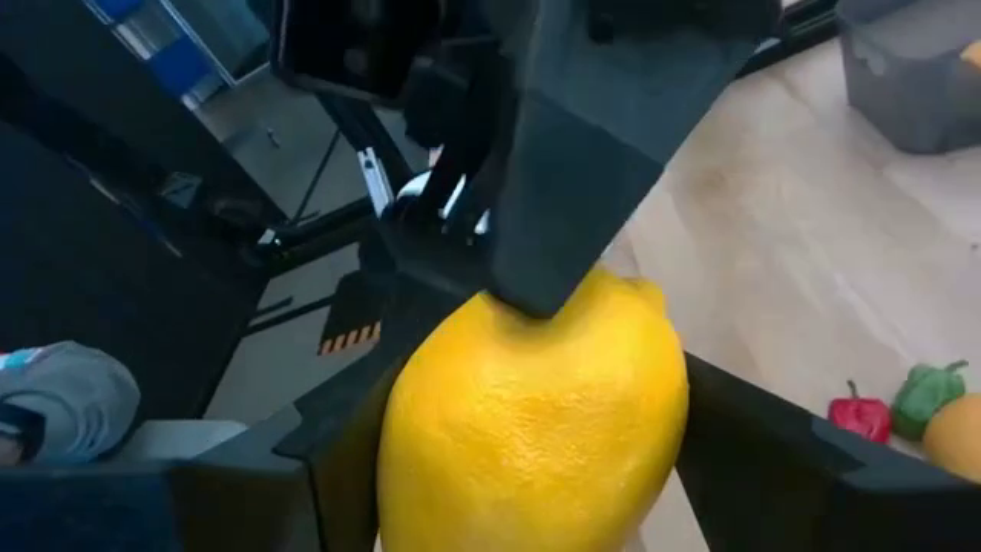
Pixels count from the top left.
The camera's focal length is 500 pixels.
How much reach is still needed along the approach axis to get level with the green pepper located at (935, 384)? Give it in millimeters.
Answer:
~110 millimeters
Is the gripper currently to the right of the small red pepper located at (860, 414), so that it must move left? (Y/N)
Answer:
N
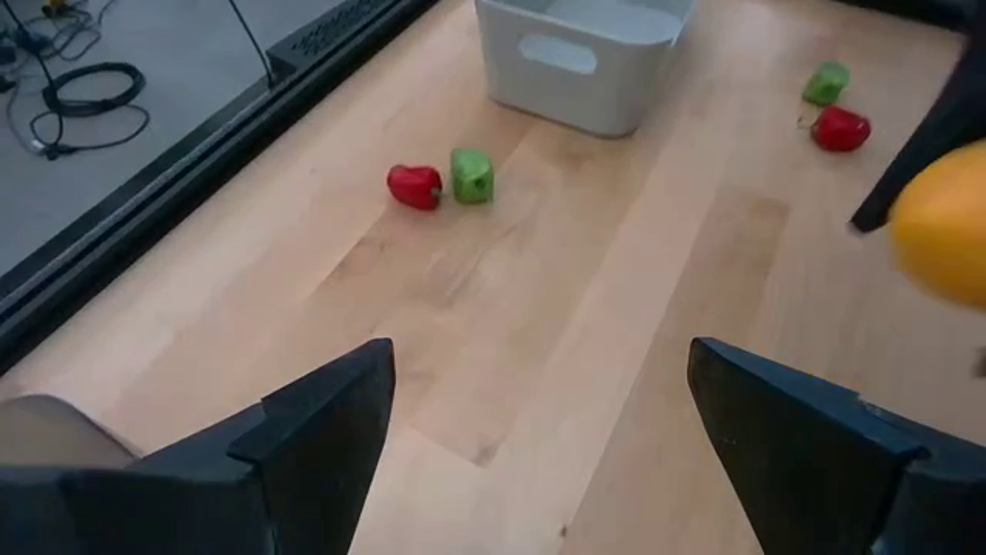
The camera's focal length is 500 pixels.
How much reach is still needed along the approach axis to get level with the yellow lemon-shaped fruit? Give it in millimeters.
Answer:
~40 millimeters
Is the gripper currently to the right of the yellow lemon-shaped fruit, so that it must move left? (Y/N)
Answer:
N
